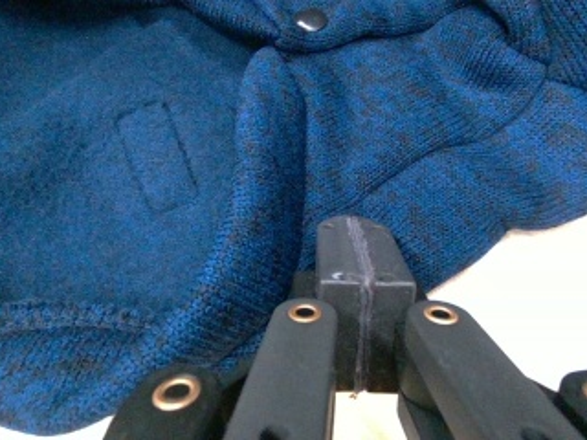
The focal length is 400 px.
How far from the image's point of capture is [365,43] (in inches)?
5.74

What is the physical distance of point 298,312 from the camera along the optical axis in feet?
0.234

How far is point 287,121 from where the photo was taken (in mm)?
110

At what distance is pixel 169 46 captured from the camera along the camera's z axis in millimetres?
155

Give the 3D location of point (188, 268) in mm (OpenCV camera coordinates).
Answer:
(-26, 12, 99)

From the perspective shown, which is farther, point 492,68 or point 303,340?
point 492,68

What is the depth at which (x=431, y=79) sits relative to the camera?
138 millimetres

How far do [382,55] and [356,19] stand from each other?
16 mm

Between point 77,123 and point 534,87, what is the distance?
15.7 centimetres

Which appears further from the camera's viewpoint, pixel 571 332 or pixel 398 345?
pixel 571 332

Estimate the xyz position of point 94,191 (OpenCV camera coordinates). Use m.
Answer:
(-0.057, -0.008, 0.118)

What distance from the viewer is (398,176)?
0.350 ft

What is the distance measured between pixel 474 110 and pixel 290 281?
3.49 inches

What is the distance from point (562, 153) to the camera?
0.124m

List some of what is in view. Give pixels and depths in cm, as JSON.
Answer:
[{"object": "metal snap", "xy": [312, 19], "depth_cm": 14.2}]

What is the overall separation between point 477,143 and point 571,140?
0.032m

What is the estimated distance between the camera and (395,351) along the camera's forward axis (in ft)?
0.249

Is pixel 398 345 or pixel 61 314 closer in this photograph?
pixel 398 345
